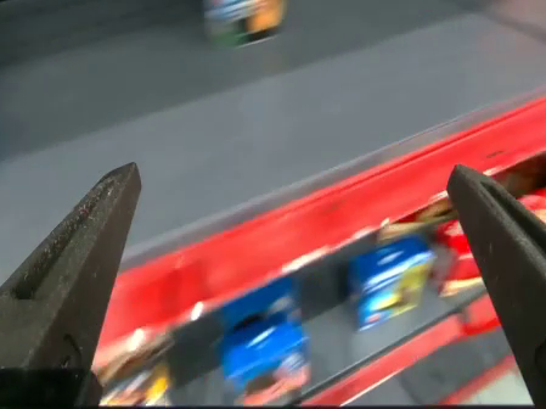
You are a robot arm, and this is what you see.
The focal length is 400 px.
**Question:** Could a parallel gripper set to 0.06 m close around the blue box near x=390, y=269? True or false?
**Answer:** False.

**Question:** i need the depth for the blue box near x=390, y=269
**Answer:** Roughly 50.3 cm.

